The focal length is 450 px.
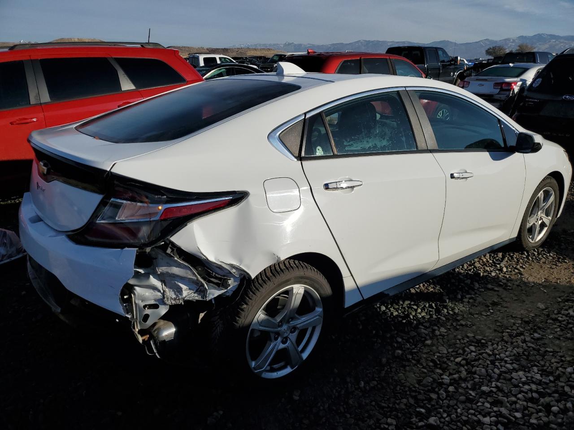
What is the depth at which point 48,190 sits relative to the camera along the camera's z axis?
2.26m

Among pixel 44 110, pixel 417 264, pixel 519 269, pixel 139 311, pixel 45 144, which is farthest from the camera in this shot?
pixel 44 110

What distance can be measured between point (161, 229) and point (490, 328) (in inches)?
93.9

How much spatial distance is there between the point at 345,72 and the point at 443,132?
5.20 metres

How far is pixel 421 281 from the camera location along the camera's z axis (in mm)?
3020

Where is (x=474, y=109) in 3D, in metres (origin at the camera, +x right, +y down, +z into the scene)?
(1.43, -0.81, 3.41)

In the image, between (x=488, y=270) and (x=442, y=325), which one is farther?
(x=488, y=270)

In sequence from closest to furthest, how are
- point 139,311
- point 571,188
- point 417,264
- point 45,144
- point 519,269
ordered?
point 139,311 → point 45,144 → point 417,264 → point 519,269 → point 571,188

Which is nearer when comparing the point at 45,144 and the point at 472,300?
the point at 45,144

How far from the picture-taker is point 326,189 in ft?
7.61

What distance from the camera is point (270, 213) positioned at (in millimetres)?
2102

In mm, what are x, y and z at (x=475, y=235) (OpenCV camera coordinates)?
(1397, 155, 3318)

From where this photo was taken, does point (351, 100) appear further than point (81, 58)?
No

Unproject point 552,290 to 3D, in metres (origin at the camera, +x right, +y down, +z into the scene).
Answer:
(2.14, 0.61, 3.60)

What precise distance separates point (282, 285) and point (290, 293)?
0.39ft

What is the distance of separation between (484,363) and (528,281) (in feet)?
4.46

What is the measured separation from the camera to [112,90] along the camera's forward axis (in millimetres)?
5367

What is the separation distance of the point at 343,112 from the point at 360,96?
0.18m

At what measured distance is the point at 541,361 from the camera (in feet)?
8.94

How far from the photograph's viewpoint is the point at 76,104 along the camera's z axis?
198 inches

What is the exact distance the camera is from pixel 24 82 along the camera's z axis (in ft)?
15.8

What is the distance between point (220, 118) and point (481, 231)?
7.10ft

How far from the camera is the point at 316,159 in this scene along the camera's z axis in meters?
2.38
